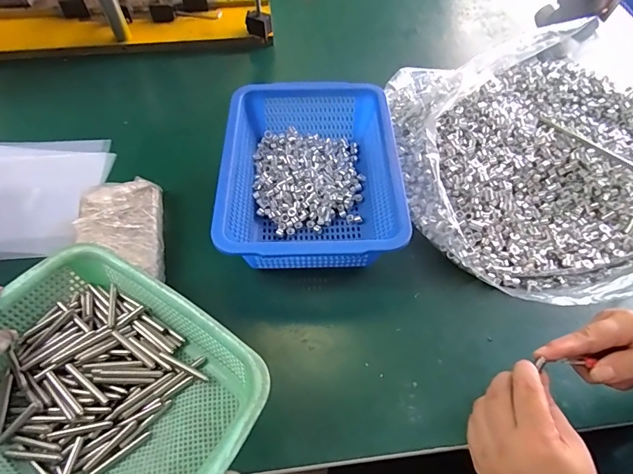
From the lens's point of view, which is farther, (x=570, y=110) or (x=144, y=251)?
(x=570, y=110)

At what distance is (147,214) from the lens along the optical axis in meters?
0.581

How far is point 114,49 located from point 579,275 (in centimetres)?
94.8

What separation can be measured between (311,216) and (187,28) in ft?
1.869

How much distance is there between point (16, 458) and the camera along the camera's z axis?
0.391 metres

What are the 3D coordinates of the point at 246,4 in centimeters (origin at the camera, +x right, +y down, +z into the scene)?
(-15.5, -51.8, 92.5)

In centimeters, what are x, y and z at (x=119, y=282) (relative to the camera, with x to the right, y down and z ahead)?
(-23.0, 5.3, 48.7)

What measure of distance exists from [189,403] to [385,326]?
246mm

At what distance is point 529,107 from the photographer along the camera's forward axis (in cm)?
68.6

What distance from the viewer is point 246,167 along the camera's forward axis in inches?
24.46

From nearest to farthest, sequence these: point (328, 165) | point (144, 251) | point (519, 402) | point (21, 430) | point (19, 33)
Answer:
point (519, 402)
point (21, 430)
point (144, 251)
point (328, 165)
point (19, 33)

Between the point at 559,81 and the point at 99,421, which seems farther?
the point at 559,81

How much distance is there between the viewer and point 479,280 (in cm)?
55.2

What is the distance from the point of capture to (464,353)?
0.504 meters

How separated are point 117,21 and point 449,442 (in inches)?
37.86

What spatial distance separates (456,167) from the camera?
0.600 metres

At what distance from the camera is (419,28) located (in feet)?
3.063

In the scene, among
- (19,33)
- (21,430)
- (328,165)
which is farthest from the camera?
(19,33)

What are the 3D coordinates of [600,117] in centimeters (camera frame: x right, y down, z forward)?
(44.2, -18.5, 64.4)

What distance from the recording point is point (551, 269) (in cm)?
56.3

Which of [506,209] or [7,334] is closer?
[7,334]

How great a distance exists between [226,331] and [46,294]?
222 mm

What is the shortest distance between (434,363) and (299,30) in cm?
77.4
